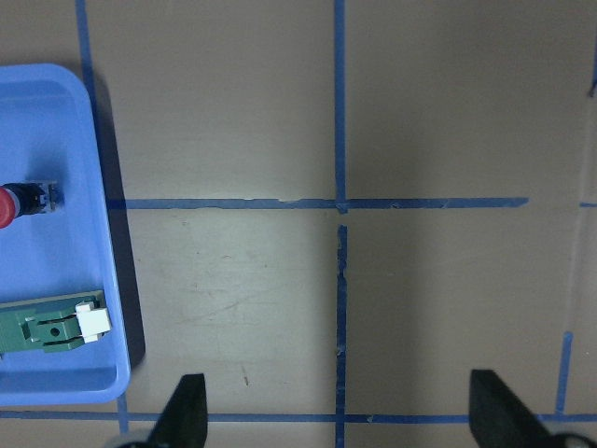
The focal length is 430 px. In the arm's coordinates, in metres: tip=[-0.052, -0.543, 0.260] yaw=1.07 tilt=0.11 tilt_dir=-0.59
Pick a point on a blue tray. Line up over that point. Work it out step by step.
Blue tray: at (54, 254)
Going straight down, the gripper lands at: (316, 225)
Error right in the image ≈ -0.261 m
Error up in the image ≈ -0.028 m
Image right, in the arm's axes = (cos(yaw), sin(yaw)) = (cos(1.07), sin(1.07)) = (0.480, 0.877)
Image up, in the arm's axes = (-sin(yaw), cos(yaw)) = (-0.877, 0.480)
Move = error right × image right + error up × image up = -0.261 × (0.480, 0.877) + (-0.028) × (-0.877, 0.480) = (-0.101, -0.242) m
Target = tip + move = (-0.052, -0.543) + (-0.101, -0.242) = (-0.153, -0.785) m
Length of the move = √((-0.101)² + (-0.242)²) = 0.262 m
Lined up to begin with (within 0.02 m)? 0.262 ≥ 0.02, so no
